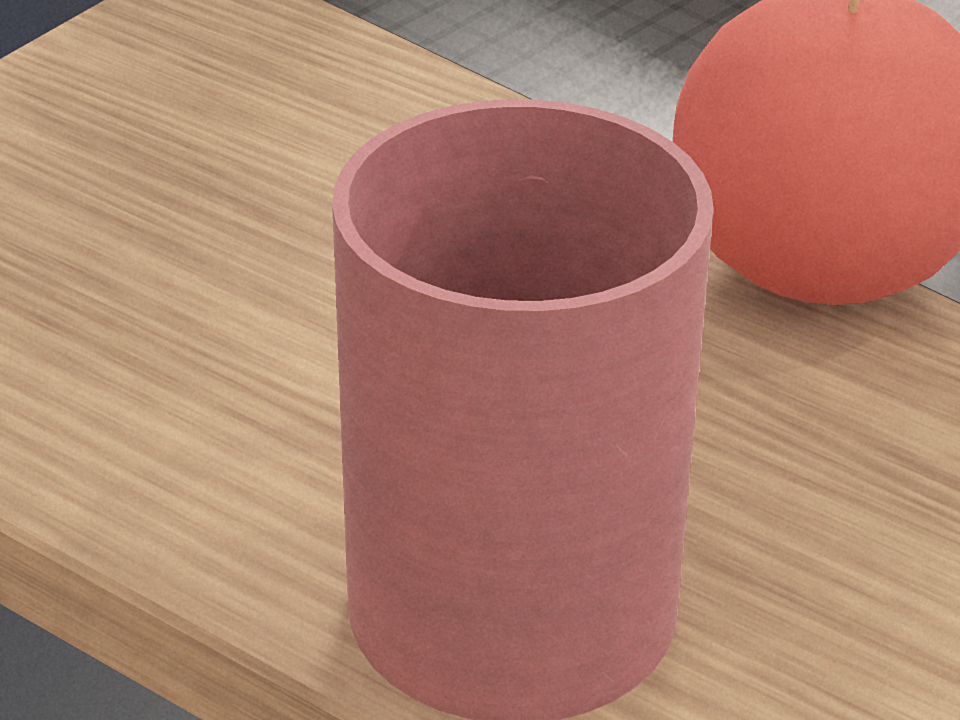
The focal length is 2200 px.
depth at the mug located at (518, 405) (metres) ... 0.41
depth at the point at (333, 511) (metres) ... 0.51
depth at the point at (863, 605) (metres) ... 0.49
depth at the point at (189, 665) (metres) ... 0.49
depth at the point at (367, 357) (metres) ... 0.42
